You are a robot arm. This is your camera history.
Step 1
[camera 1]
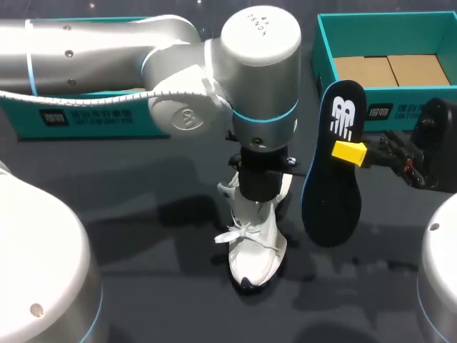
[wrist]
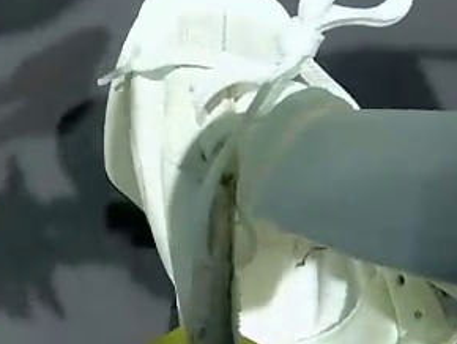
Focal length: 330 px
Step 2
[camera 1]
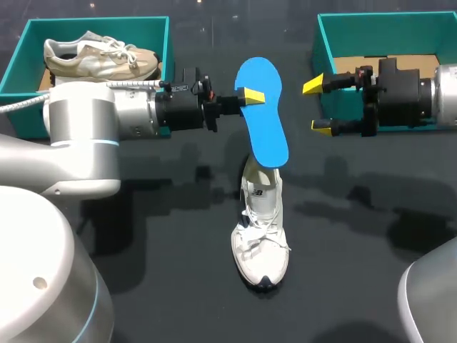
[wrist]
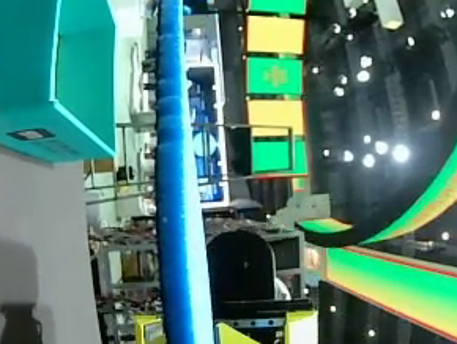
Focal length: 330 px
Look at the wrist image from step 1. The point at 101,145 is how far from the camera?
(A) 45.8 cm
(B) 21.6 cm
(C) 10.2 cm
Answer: (B)
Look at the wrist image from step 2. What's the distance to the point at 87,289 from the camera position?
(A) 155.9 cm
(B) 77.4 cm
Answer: (B)
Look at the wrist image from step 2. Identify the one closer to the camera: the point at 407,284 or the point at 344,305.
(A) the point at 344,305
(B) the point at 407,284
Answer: (B)
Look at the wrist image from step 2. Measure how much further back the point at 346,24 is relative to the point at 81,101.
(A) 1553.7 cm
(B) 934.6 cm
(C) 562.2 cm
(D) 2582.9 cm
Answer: (C)
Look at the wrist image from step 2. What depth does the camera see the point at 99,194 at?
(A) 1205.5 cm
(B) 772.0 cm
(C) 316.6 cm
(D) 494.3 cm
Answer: (C)
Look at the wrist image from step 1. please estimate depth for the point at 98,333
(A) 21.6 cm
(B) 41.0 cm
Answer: (A)
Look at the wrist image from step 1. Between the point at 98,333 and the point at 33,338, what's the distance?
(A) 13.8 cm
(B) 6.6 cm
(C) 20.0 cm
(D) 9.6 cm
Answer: (B)
